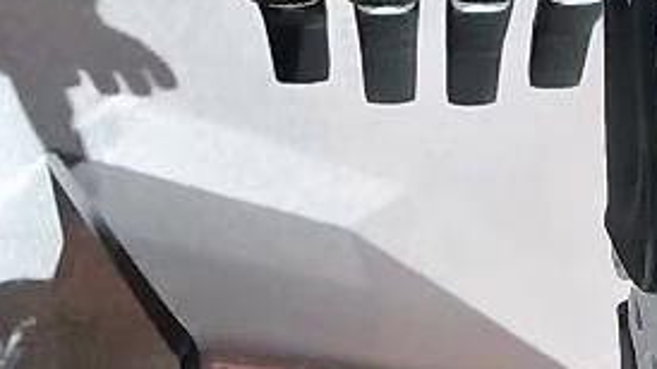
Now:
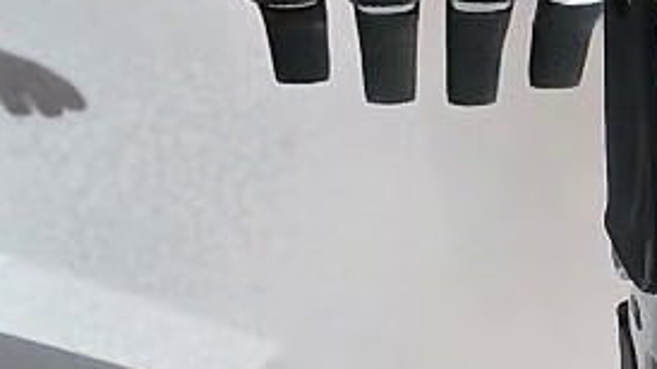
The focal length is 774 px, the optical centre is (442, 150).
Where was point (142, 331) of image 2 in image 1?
[267, 171]
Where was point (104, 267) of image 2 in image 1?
[224, 108]
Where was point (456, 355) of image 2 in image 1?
[576, 194]
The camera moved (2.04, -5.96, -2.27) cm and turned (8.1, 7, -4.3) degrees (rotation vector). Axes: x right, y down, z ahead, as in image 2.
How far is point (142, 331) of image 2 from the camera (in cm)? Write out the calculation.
Match in image 1: (267, 171)
Lens distortion: small
Without the rotation = (267, 171) rotated by (-8.1, -7, 4.3) degrees = (156, 267)
Disparity in y = 267 - 331 = -64 px
Pixels from centre = 267 - 150 = 117 px
Depth = (focal length × move down - pixels from centre × move ahead) / disparity = (774 × (-5.96) - 117 × (-2.27)) / (-64) = (-4613.04 - (-265.59)) / (-64) = -4347.45 / (-64) = 67.9 cm
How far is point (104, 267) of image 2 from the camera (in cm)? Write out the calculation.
Match in image 1: (224, 108)
Lens distortion: small
Without the rotation = (224, 108) rotated by (-8.1, -7, 4.3) degrees = (117, 198)
Disparity in y = 198 - 267 = -69 px
Pixels from centre = 198 - 150 = 48 px
Depth = (focal length × move down - pixels from centre × move ahead) / disparity = (774 × (-5.96) - 48 × (-2.27)) / (-69) = (-4613.04 - (-108.96)) / (-69) = -4504.08 / (-69) = 65.3 cm
